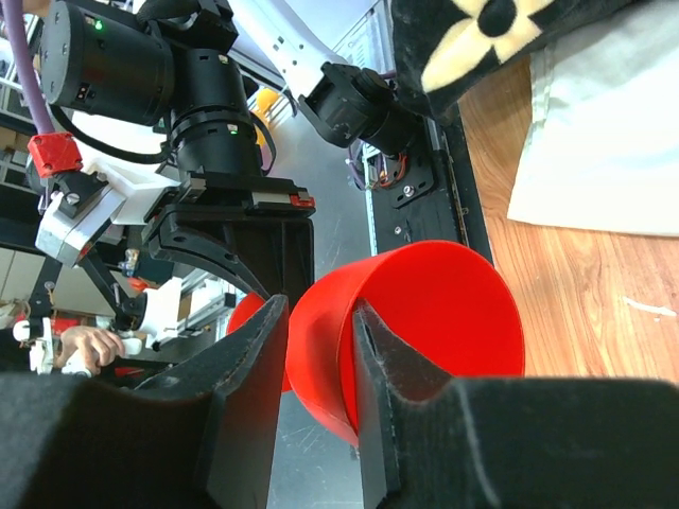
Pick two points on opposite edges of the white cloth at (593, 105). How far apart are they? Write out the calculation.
Physical size ≈ 18.1 cm
Opposite edges: (593, 24), (593, 229)
Size in pixels = 229 − 24 = 205 px
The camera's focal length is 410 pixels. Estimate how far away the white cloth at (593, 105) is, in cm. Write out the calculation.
Depth = focal length × physical size ÷ size in pixels = 410 × 18.1 ÷ 205 = 36.2 cm
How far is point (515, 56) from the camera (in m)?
0.343
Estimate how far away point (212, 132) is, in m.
0.272
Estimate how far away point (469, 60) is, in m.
0.342
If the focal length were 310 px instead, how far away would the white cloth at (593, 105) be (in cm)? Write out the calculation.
Depth = focal length × physical size ÷ size in pixels = 310 × 18.1 ÷ 205 = 27.4 cm
